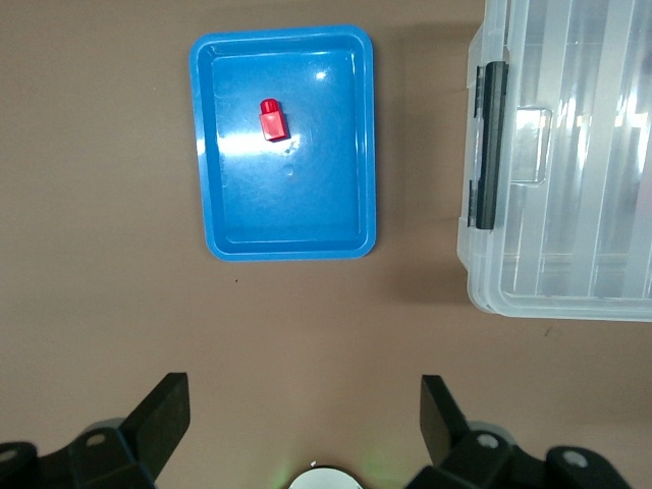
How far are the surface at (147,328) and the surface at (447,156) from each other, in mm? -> Estimated: 575 mm.
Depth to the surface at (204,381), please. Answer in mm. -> Roughly 697 mm from the viewpoint.
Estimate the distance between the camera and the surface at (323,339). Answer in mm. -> I'd say 670 mm.
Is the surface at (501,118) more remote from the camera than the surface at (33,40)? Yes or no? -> No.
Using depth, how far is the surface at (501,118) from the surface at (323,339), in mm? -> Around 431 mm.
